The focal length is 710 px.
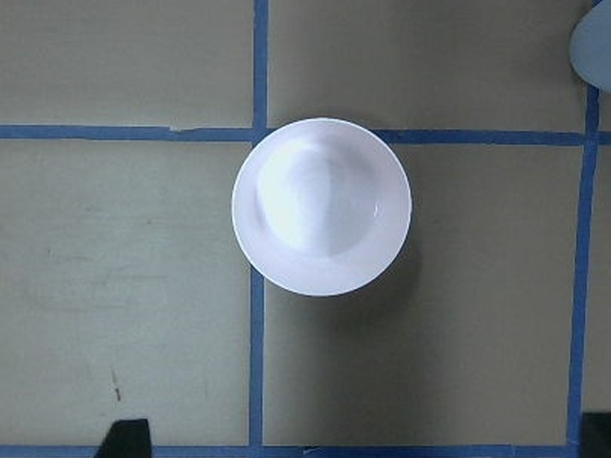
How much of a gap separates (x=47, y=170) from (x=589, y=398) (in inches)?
17.04

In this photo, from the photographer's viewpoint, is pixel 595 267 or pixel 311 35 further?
pixel 595 267

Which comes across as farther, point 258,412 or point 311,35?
point 258,412

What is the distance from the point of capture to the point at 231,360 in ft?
1.738

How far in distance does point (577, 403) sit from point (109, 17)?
17.44 inches

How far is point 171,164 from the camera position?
50.2 cm

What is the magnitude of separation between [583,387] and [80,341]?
375 millimetres

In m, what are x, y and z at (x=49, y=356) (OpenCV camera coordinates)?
(-0.188, 0.093, 0.529)

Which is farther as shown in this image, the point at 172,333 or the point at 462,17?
the point at 172,333

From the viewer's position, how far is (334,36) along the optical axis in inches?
19.14

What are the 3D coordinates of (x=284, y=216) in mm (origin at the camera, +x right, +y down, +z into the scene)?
(-15, -9, 505)

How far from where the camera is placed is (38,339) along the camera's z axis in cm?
52.6

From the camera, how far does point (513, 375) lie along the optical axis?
53.5 cm

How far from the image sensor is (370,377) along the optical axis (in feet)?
1.752

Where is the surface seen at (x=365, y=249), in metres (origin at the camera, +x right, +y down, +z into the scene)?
(0.042, 0.014, 0.492)

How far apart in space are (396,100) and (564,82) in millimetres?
121

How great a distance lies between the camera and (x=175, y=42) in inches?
19.13

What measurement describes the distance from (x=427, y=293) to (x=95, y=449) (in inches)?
10.73

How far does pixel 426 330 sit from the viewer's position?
528mm

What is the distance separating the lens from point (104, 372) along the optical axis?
531mm

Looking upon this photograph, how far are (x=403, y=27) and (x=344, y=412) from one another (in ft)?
0.936
